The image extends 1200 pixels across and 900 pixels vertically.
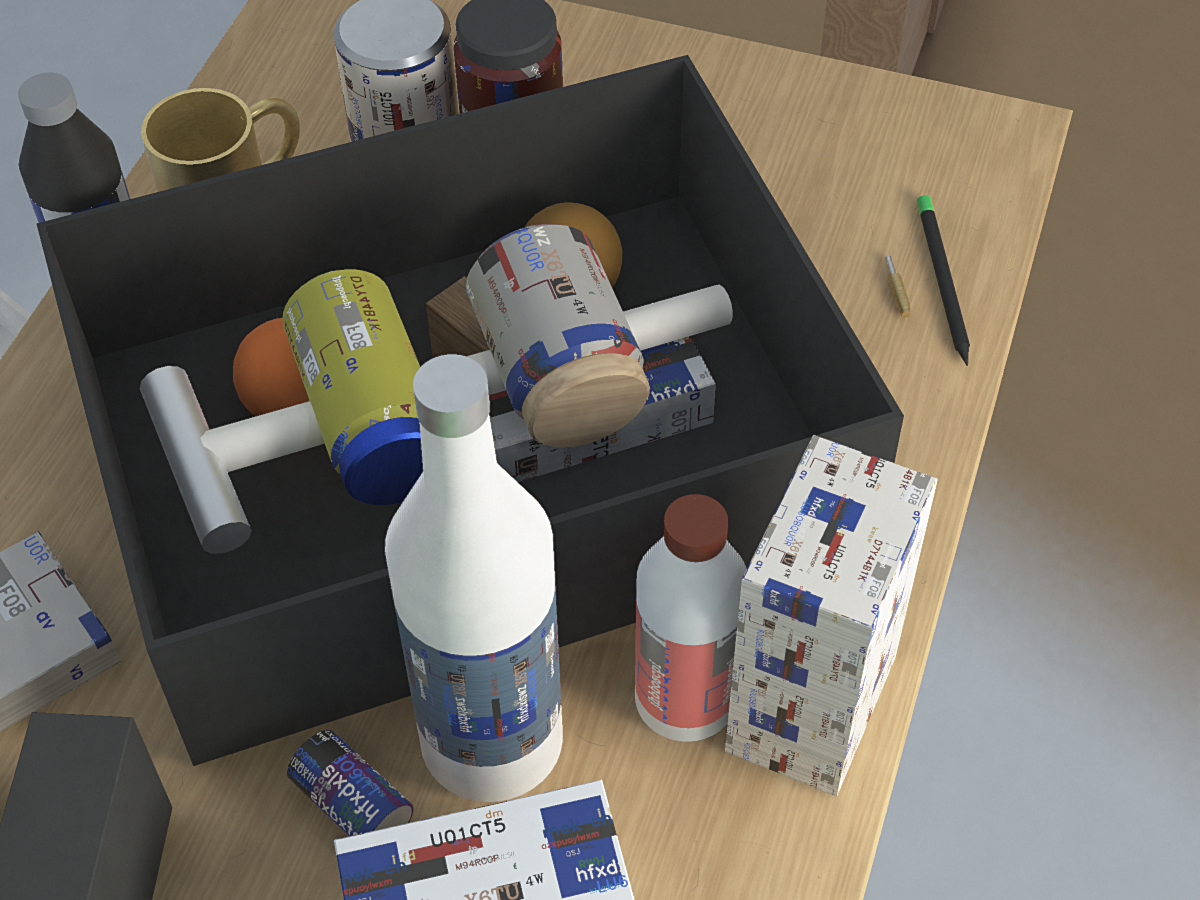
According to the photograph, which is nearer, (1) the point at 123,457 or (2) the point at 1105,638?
(1) the point at 123,457

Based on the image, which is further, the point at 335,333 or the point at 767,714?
the point at 335,333

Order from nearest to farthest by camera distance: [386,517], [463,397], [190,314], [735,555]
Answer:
[463,397] → [735,555] → [386,517] → [190,314]

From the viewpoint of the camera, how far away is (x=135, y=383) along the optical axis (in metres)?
1.125

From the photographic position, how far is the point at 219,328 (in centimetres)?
115.1

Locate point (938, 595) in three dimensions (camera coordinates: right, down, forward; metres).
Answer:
(0.190, 0.082, 1.032)

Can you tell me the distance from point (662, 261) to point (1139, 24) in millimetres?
1785

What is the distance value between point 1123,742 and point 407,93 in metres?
1.225

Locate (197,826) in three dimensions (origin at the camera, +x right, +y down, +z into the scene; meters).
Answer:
(-0.209, 0.195, 0.952)

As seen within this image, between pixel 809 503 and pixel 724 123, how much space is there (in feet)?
1.036

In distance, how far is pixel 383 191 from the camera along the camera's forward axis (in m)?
1.117

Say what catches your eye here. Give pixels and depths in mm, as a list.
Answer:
- pen (944,277): 1163 mm

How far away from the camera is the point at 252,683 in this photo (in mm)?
931

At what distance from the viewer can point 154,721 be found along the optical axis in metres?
0.989

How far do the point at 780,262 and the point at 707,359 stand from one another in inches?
3.83

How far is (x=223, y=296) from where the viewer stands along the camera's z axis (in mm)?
1137

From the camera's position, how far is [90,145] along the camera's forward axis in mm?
1060

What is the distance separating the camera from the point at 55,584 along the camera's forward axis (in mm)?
1007
